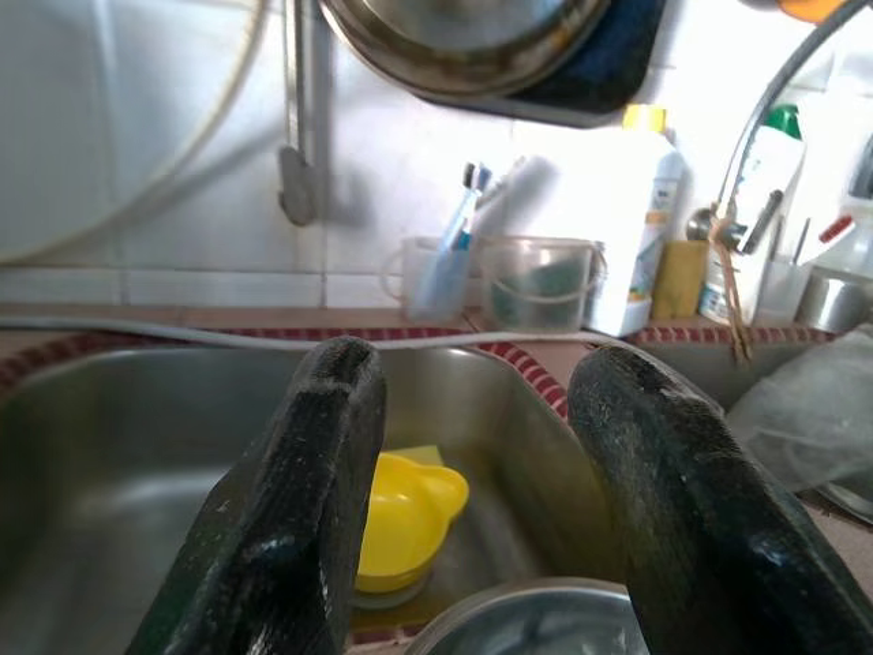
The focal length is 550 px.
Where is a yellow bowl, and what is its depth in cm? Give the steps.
Pixel: (400, 515)
Endpoints: (401, 588), (424, 465)
Size in pixels = √((424 − 401)² + (588 − 465)²) = 125 px
Actual size ≈ 10.0 cm
Distance = focal length × actual size ÷ size in pixels = 550 × 10.0 ÷ 125 = 44.0 cm
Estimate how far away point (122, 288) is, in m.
0.530
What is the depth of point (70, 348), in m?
0.448
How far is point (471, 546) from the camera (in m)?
0.490
